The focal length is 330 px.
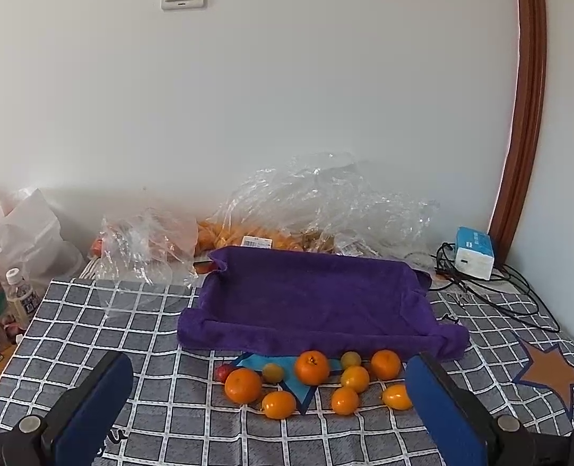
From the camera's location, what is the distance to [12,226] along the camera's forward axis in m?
0.457

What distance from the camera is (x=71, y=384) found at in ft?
0.957

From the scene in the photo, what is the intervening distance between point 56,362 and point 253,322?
0.280 meters

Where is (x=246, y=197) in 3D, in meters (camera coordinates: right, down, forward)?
(-0.077, -0.070, 0.632)

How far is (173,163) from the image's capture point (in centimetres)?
63.5

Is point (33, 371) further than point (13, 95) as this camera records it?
No

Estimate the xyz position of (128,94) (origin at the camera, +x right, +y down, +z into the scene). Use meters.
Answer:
(-0.314, -0.288, 0.564)

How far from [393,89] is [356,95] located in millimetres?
85

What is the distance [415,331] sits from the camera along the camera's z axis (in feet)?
1.468

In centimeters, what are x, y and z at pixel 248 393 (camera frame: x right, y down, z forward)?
(-4.0, 16.8, 31.3)

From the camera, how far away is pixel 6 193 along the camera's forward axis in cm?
59.6

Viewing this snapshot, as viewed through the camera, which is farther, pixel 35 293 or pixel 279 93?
pixel 279 93

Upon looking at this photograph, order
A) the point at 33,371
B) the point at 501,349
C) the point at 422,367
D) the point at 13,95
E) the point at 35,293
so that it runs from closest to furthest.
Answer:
the point at 422,367
the point at 33,371
the point at 501,349
the point at 35,293
the point at 13,95

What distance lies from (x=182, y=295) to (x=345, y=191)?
379mm

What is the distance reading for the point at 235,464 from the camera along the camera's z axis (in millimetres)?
248

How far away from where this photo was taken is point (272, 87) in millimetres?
596

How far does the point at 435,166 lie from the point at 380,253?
10.52 inches

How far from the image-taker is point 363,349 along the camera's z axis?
1.281ft

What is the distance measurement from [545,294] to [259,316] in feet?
2.192

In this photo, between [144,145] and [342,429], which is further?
[144,145]

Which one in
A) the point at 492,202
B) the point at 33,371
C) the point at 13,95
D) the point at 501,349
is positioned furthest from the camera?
the point at 492,202

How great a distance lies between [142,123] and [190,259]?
31.3 cm

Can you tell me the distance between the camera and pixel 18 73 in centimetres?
48.9
